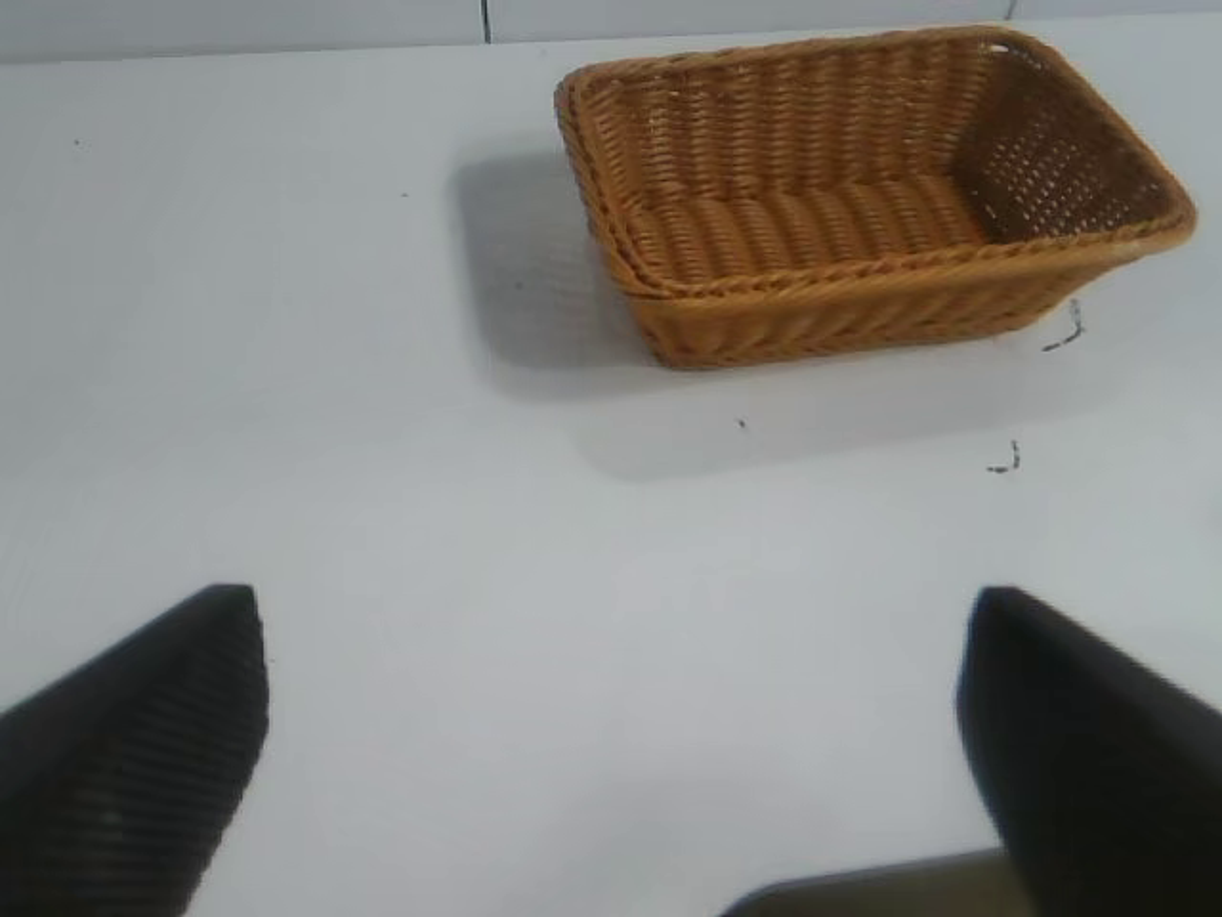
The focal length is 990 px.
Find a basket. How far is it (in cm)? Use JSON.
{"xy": [869, 191], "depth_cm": 54.0}
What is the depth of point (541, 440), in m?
0.434
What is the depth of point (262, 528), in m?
0.400
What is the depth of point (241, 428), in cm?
43.0
